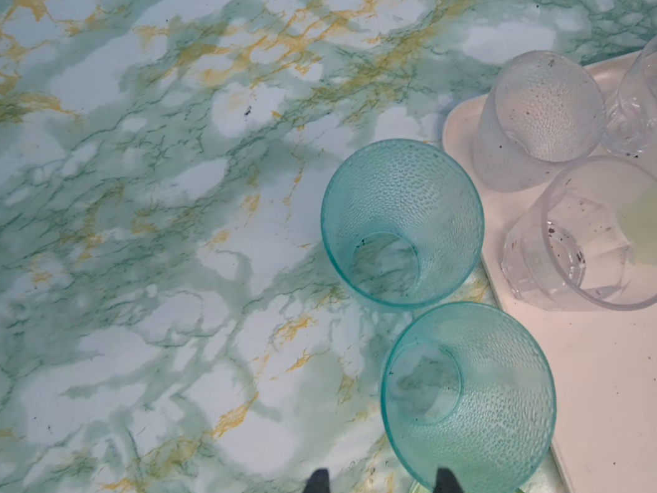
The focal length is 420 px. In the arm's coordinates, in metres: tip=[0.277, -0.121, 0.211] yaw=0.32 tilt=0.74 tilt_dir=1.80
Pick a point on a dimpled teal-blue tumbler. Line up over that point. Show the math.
Dimpled teal-blue tumbler: pixel (388, 232)
Spot straight below the gripper: (349, 414)
Error right in the image ~ 0.028 m
Error up in the image ~ 0.121 m
Image right, in the arm's axes = (cos(yaw), sin(yaw)) = (cos(0.32), sin(0.32)) = (0.949, 0.315)
Image up, in the arm's axes = (-sin(yaw), cos(yaw)) = (-0.315, 0.949)
Move = error right * image right + error up * image up = 0.028 * (0.949, 0.315) + 0.121 * (-0.315, 0.949) = (-0.012, 0.124) m
Target = tip + move = (0.277, -0.121) + (-0.012, 0.124) = (0.265, 0.003) m
Length of the move = sqrt((-0.012)**2 + 0.124**2) = 0.125 m
Already lined up (within 0.02 m)? 0.125 >= 0.02, so no
